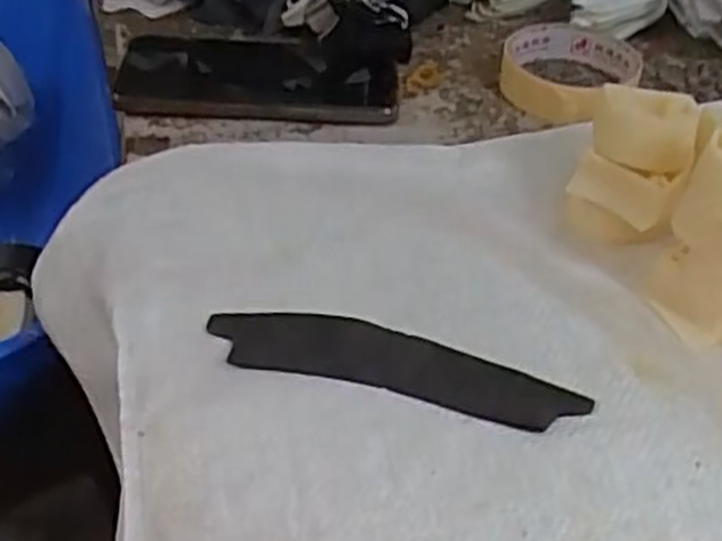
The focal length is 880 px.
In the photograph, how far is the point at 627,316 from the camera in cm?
38.8

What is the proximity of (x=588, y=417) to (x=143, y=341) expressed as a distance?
182mm

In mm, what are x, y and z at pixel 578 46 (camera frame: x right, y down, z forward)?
(146, -150, 583)

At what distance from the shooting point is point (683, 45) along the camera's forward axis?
622 mm

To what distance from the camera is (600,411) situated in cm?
33.7

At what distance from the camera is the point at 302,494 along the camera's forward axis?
0.32 m

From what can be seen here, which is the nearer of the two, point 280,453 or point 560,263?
point 280,453

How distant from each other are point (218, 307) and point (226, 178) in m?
0.08

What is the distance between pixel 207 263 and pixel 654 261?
209mm

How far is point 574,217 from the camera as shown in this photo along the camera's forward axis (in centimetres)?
43.2

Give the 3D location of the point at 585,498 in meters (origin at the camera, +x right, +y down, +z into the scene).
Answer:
(0.082, 0.083, 0.318)

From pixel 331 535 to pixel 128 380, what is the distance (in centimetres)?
11.0

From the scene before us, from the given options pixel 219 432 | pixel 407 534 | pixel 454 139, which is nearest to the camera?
pixel 407 534

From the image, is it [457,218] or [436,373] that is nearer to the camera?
[436,373]

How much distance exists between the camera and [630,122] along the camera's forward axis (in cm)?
42.7

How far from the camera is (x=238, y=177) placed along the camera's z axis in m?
0.44

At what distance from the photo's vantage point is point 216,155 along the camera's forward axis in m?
0.45

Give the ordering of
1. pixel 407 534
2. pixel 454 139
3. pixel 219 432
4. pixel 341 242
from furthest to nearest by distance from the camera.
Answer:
pixel 454 139, pixel 341 242, pixel 219 432, pixel 407 534

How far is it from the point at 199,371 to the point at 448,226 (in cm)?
14.5

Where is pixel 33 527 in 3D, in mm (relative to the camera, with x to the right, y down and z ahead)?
(-382, 301, 1052)

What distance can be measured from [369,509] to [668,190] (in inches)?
8.40

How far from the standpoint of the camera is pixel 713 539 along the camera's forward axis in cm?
30.6
